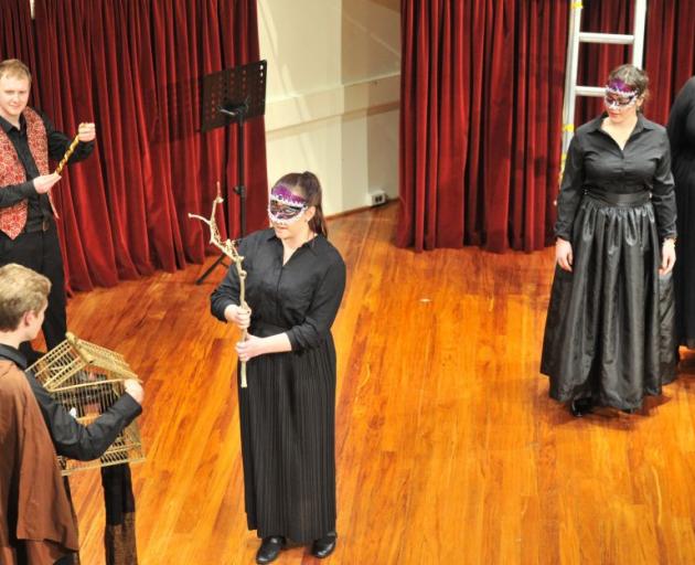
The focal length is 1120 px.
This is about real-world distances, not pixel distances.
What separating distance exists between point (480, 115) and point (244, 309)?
12.2 ft

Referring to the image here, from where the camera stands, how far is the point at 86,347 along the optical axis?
2.94 metres

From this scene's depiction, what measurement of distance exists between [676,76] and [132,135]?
123 inches

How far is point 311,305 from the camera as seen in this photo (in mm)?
3543

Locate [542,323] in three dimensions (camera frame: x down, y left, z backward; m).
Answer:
(0.21, -1.01, -5.80)

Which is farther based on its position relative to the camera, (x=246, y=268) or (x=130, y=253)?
(x=130, y=253)

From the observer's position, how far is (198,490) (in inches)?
171

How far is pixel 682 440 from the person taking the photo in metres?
4.66

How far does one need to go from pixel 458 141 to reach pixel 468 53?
0.53 meters

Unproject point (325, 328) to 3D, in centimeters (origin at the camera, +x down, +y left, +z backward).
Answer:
(14, 7, -353)

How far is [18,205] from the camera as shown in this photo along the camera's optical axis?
4.67 m

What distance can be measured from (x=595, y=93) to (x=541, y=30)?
693 millimetres

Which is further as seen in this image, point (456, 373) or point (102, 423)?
point (456, 373)

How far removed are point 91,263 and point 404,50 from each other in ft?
7.29

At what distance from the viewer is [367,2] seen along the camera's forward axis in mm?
7324

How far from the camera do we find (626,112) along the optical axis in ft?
14.5

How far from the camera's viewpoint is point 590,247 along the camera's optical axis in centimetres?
459

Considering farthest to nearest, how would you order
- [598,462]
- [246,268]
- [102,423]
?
[598,462], [246,268], [102,423]

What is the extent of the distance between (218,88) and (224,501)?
262 cm

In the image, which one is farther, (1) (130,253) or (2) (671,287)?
(1) (130,253)

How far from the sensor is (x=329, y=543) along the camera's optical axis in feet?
12.9

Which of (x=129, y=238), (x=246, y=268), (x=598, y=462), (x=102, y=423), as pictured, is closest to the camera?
(x=102, y=423)

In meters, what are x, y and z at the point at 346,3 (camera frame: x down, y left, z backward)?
(-1.79, 0.00, -7.21)
